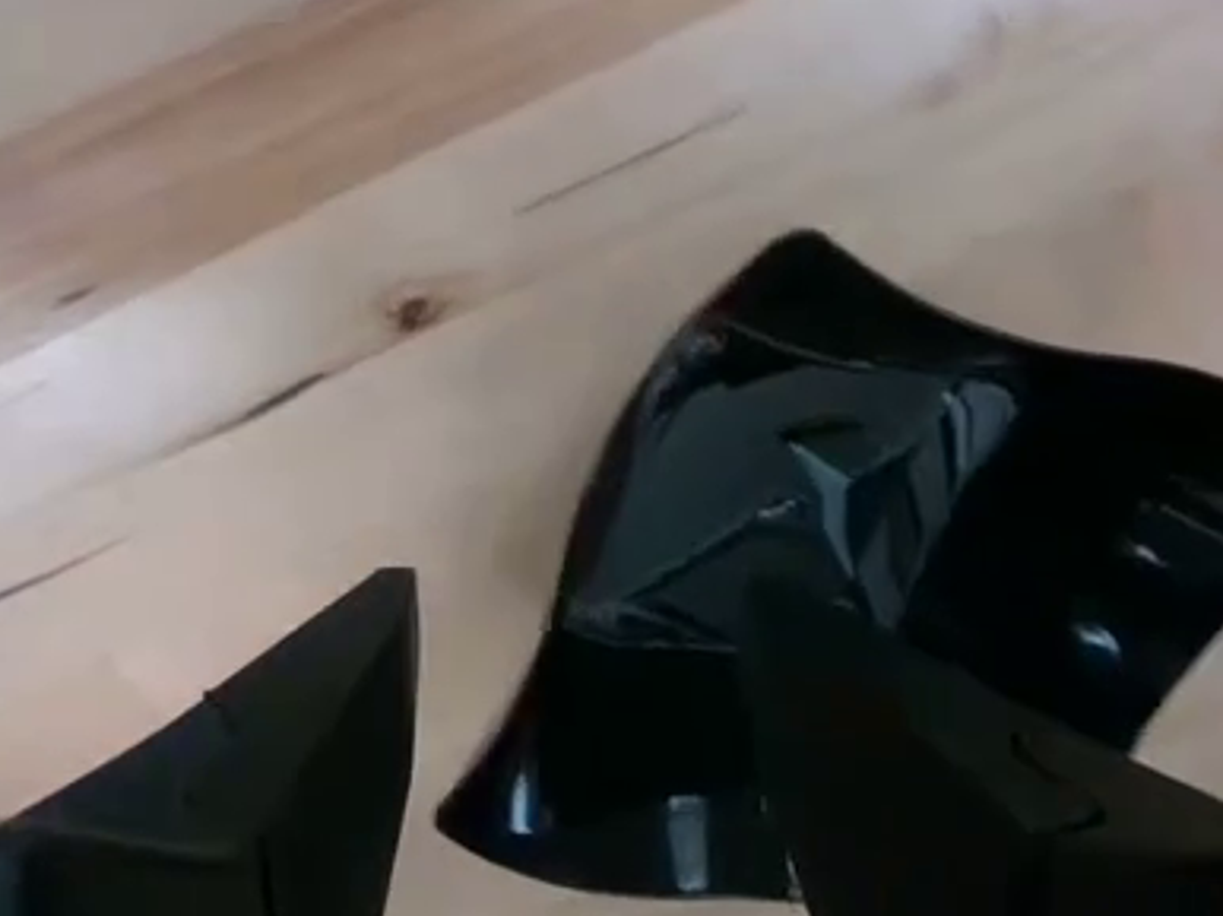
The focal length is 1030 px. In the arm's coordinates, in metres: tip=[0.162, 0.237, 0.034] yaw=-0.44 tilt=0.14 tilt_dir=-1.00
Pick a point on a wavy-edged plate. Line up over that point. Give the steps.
Wavy-edged plate: pixel (929, 616)
Spot straight below the gripper: (598, 618)
Offset right in the picture ≈ 0.035 m
Offset up in the picture ≈ 0.000 m
Picture right, in the arm's axes = (cos(yaw), sin(yaw)) = (cos(-0.44), sin(-0.44)) = (0.905, -0.426)
Picture up, in the arm's axes = (-sin(yaw), cos(yaw)) = (0.426, 0.905)
Move = offset right · picture right + offset up · picture up = 0.035 · (0.905, -0.426) + 0.000 · (0.426, 0.905) = (0.032, -0.015) m
Goal = tip + move = (0.162, 0.237) + (0.032, -0.015) = (0.194, 0.222) m
Length of the move = √(0.032² + (-0.015)²) = 0.035 m
Lined up before the move (within 0.02 m)? 0.035 ≥ 0.02, so no
